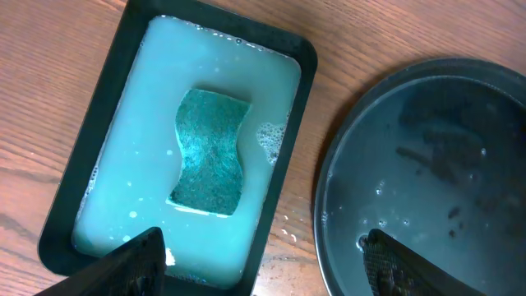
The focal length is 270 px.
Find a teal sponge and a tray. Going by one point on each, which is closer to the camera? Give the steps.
Teal sponge: at (209, 152), depth ≈ 25.3 cm
Tray: at (427, 164), depth ≈ 31.2 cm
Compare the depths: 25.3 < 31.2
Closer: teal sponge
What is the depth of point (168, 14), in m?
0.277
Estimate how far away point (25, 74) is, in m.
0.265
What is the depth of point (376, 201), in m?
0.300
